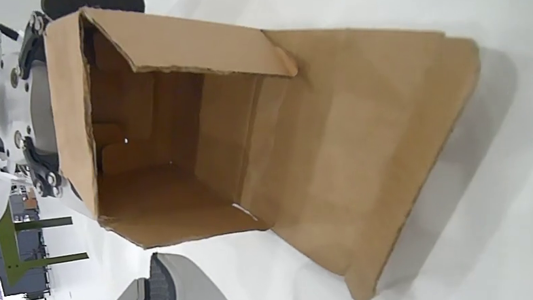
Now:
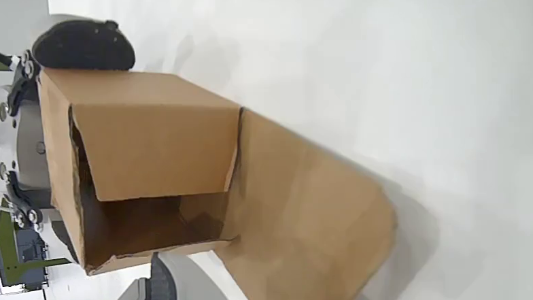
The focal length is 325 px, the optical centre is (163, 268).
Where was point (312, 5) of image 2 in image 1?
out of view
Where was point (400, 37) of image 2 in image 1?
out of view
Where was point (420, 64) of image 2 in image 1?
out of view
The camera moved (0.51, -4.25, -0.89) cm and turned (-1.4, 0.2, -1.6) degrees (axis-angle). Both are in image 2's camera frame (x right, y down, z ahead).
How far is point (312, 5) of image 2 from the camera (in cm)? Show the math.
Same point in image 1: out of view, so can't triangulate
Depth by eye ≈ 10.2 cm
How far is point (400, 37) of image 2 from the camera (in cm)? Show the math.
Same point in image 1: out of view, so can't triangulate
Depth by eye ≈ 8.0 cm
